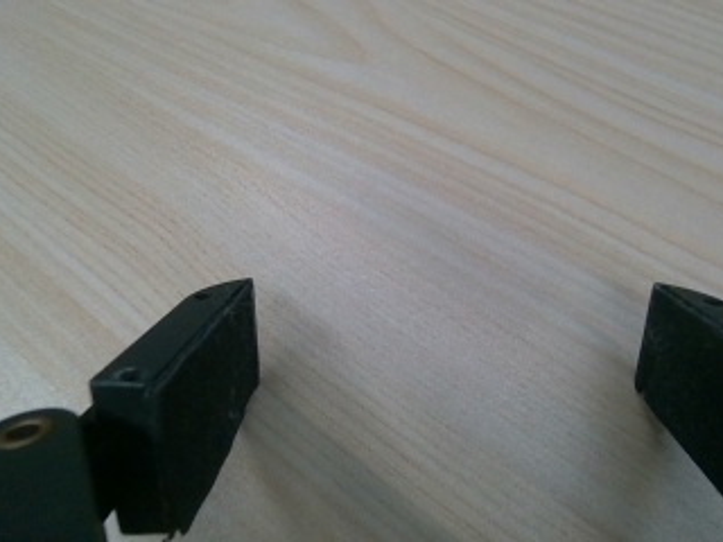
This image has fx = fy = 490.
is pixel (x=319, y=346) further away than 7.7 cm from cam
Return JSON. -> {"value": true}
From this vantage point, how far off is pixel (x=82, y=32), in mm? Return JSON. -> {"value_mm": 164}
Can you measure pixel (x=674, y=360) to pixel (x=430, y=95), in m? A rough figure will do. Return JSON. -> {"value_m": 0.10}
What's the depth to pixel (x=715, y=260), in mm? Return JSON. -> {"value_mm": 111}
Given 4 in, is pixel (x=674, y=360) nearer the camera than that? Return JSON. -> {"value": true}
